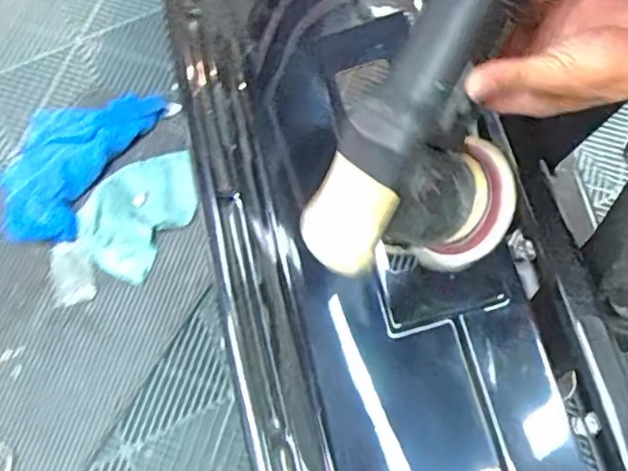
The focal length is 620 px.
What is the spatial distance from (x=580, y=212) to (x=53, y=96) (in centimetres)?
102.5

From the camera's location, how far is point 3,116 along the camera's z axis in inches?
46.50

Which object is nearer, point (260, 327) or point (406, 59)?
point (406, 59)

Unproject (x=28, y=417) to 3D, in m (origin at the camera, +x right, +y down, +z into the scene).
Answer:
(-0.460, 0.294, 1.024)

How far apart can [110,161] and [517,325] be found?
807 millimetres

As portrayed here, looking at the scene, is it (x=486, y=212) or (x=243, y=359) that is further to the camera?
(x=243, y=359)

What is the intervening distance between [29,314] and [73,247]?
132mm

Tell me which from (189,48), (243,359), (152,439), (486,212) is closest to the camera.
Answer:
(486,212)

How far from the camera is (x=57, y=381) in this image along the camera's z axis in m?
1.044

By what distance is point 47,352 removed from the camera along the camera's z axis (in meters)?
1.053

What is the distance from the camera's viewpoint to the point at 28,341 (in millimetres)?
1061

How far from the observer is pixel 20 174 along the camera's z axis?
112.5 cm

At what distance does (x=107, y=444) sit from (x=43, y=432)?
104 millimetres

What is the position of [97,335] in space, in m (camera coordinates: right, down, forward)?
(-0.367, 0.169, 1.069)

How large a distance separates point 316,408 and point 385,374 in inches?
7.53

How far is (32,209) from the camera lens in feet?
3.577

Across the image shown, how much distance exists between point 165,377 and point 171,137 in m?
0.428

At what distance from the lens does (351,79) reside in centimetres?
69.3

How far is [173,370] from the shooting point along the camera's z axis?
1.051 meters

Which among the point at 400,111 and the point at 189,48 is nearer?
the point at 400,111

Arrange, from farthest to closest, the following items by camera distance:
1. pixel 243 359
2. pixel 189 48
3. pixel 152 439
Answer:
1. pixel 152 439
2. pixel 189 48
3. pixel 243 359

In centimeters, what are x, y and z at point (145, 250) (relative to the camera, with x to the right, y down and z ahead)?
(-29.4, 2.7, 109.8)

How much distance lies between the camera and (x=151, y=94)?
116.8cm
